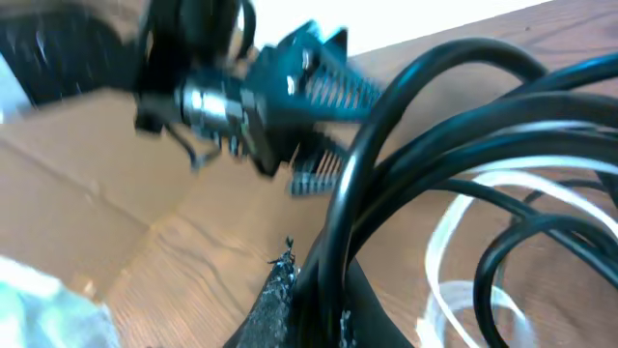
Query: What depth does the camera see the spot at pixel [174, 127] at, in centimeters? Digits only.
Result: 23.3
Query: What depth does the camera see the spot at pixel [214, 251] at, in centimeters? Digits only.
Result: 61.7
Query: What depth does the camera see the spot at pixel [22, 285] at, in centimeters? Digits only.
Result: 67.2
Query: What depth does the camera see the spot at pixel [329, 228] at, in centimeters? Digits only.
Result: 7.1
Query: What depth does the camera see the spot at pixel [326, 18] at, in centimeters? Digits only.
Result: 70.9
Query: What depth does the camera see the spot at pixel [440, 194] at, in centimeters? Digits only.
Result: 37.4
